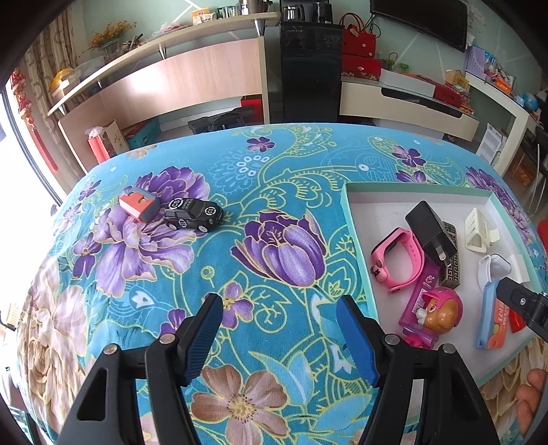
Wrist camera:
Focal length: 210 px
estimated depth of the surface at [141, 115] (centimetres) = 106.0
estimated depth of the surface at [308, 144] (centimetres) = 29.4
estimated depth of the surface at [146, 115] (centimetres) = 107.1
